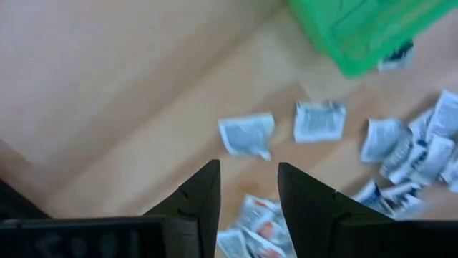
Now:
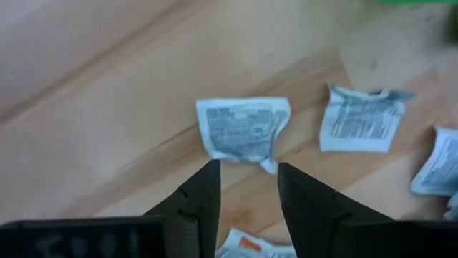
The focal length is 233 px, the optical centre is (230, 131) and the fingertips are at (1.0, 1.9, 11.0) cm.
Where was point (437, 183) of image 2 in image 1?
[374, 154]
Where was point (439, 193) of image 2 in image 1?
[377, 160]
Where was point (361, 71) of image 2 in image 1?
[316, 92]
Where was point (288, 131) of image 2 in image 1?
[274, 133]
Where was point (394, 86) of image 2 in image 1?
[337, 99]
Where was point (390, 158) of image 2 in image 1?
[342, 142]
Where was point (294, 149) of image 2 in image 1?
[279, 143]
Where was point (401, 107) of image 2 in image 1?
[343, 111]
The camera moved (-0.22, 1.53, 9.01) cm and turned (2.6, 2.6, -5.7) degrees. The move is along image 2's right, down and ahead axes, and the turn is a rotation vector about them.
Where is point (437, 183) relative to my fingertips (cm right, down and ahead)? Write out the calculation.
Same point in image 1: (374, 154)
Lens distortion: small
Without the rotation = (374, 154) rotated by (-2.6, -2.6, 5.7) degrees = (357, 177)
Parallax in x = 357 - 437 = -80 px
Pixels from centre = 357 - 230 = 127 px
Depth = (focal length × move right - pixels from centre × move ahead) / parallax = (233 × (-0.22) - 127 × 9.01) / (-80) = (-51.26 - 1144.27) / (-80) = -1195.53 / (-80) = 14.9 cm
Right of the camera ≈ 13.4 cm
Down from the camera ≈ 3.4 cm
From the fingertips = (right, down, depth) - fingertips = (13.4, 3.4, 14.9) - (1.0, 1.9, 11.0) = (12.4, 1.5, 3.9) cm
Is that point where the fingertips would close? no
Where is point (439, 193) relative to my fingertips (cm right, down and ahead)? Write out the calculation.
Same point in image 1: (377, 160)
Lens distortion: small
Without the rotation = (377, 160) rotated by (-2.6, -2.6, 5.7) degrees = (360, 184)
Parallax in x = 360 - 439 = -79 px
Pixels from centre = 360 - 230 = 130 px
Depth = (focal length × move right - pixels from centre × move ahead) / parallax = (233 × (-0.22) - 130 × 9.01) / (-79) = (-51.26 - 1171.3) / (-79) = -1222.56 / (-79) = 15.5 cm
Right of the camera ≈ 14.1 cm
Down from the camera ≈ 4.2 cm
From the fingertips = (right, down, depth) - fingertips = (14.1, 4.2, 15.5) - (1.0, 1.9, 11.0) = (13.1, 2.3, 4.5) cm
Is that point where the fingertips would close? no
